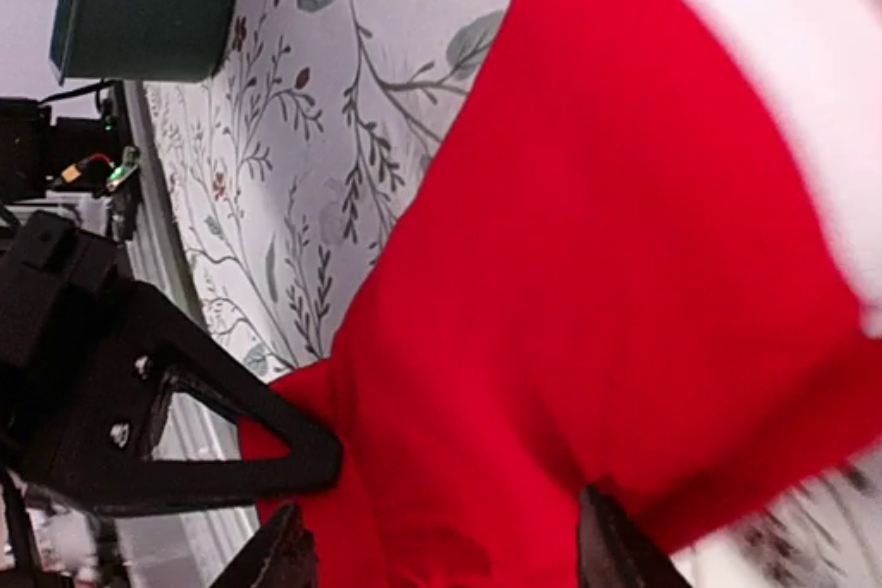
Which side of the image is free of the red cloth near (608, 297), right or left?
Left.
If an object sitting exactly at the photo's centre swapped places with the red cloth near (608, 297), which way would the red cloth near (608, 297) move, right or left?
Left.
